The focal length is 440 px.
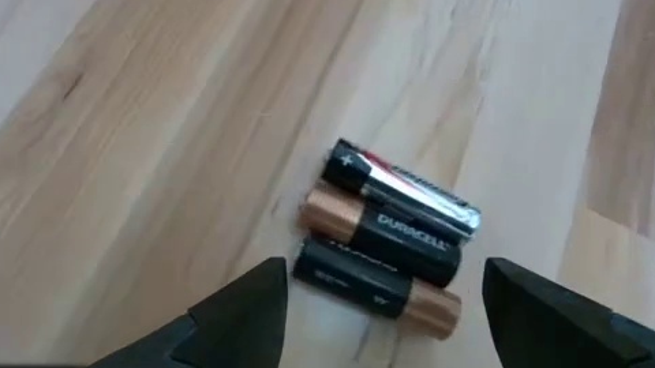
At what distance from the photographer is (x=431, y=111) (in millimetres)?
154

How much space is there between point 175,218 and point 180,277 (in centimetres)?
1.7

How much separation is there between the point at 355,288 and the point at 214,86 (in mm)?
77

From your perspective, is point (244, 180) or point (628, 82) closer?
point (244, 180)

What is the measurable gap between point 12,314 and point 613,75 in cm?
21.8

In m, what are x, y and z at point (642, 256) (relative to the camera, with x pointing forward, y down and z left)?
(0.150, 0.026, -0.112)

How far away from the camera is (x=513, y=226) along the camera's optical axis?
145mm

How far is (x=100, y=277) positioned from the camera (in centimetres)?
12.1

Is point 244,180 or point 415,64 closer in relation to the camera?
point 244,180

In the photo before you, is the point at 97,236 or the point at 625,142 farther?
the point at 625,142

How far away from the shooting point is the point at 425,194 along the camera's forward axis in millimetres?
130

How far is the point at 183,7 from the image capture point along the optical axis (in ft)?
0.49

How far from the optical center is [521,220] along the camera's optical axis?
147mm

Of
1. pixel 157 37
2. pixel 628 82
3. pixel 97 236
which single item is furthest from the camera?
pixel 628 82

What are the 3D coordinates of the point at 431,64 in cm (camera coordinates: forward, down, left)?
(15.9, -4.3, -3.8)

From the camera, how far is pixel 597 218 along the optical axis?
0.498 feet

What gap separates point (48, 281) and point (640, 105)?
0.700 feet

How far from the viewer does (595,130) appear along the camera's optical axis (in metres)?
0.16

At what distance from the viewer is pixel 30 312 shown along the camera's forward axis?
0.12 meters

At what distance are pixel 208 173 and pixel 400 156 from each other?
6.2 centimetres

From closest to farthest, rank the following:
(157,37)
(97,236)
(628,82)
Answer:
(97,236) < (157,37) < (628,82)

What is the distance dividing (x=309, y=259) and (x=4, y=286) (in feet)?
0.26

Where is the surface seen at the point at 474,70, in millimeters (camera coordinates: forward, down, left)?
(162, -42, -54)
